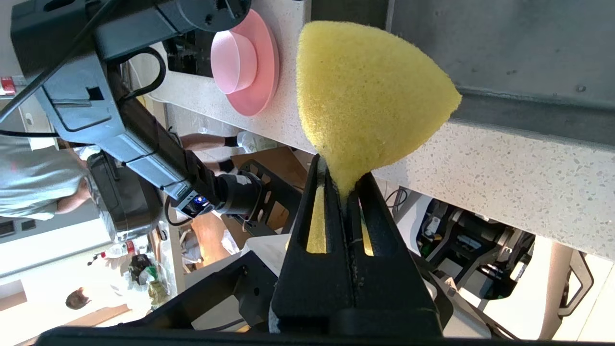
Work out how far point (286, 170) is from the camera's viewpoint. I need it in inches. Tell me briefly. Roughly 71.2 inches from the viewpoint.
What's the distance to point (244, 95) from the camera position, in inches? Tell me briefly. Roughly 25.2 inches from the viewpoint.
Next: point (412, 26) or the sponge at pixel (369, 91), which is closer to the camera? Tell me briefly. Closer: the sponge at pixel (369, 91)
